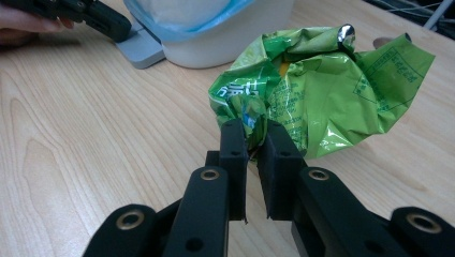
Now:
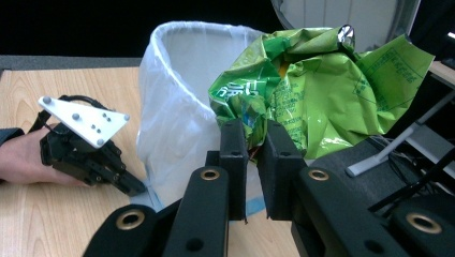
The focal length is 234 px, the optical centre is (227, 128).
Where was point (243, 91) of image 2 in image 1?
moved
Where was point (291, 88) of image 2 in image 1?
moved
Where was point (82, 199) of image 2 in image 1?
[60, 59]
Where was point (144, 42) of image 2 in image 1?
out of view
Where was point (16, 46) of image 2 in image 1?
out of view
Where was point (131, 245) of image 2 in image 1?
on the gripper
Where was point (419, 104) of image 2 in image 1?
out of view
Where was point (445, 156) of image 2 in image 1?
out of view
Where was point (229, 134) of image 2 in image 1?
on the gripper
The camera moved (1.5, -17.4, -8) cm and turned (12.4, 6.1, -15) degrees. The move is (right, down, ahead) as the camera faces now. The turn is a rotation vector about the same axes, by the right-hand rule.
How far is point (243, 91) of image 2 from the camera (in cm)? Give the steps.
In image 1: it moved, so can't triangulate
Estimated depth: about 12.1 cm
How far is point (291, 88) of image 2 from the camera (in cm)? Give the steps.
In image 1: it moved, so can't triangulate
Estimated depth: about 12.6 cm
